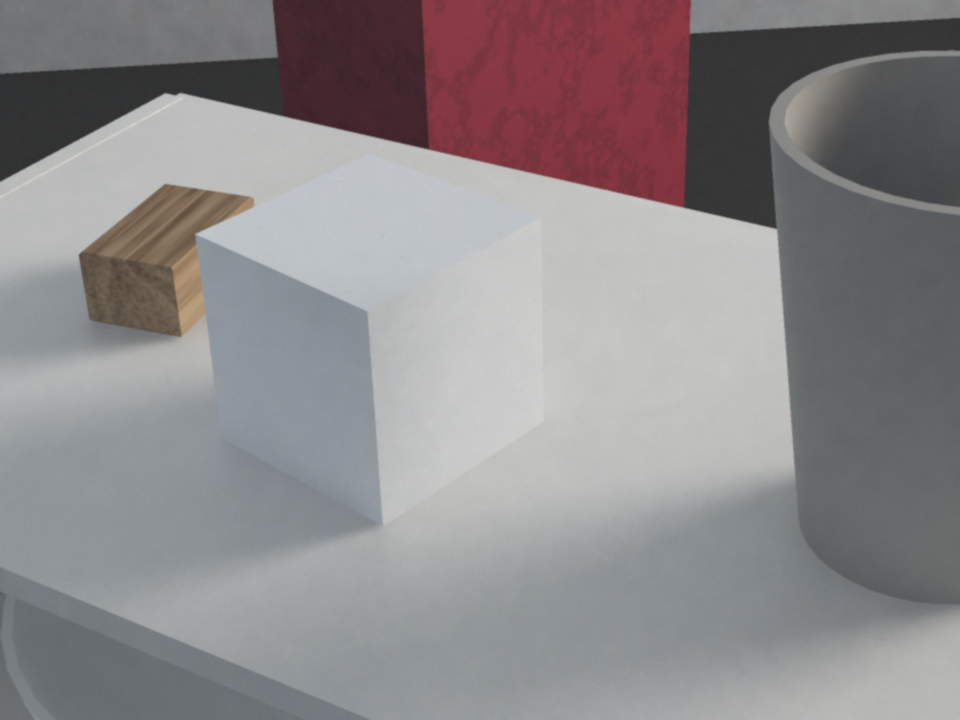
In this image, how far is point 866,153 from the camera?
0.372 meters

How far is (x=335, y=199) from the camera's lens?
406 millimetres

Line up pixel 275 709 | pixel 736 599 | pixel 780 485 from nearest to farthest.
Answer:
1. pixel 736 599
2. pixel 780 485
3. pixel 275 709

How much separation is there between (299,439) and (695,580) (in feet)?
0.315

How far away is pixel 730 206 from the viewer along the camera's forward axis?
2884mm

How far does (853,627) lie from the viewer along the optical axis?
1.166ft

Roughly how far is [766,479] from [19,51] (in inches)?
129.27

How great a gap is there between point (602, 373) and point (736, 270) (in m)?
0.067

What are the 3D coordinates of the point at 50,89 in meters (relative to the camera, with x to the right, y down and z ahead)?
(-0.841, -0.530, 3.407)

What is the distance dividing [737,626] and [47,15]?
3.291m

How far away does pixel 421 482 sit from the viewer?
0.395 m

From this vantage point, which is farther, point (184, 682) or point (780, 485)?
point (184, 682)

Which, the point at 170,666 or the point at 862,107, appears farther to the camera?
the point at 170,666

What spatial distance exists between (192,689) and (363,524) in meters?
0.172

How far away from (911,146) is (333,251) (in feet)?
0.418

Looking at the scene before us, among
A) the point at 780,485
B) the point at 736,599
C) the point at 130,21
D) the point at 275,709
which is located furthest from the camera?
the point at 130,21

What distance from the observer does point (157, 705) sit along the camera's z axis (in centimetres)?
52.9

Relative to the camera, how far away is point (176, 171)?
0.553 meters

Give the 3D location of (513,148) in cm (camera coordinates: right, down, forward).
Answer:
(3.4, -21.5, 176.5)

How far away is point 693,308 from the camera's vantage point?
46.9cm

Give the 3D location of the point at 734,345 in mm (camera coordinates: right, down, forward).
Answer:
(66, -4, 452)

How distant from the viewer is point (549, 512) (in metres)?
0.392

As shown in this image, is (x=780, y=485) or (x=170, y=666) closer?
(x=780, y=485)
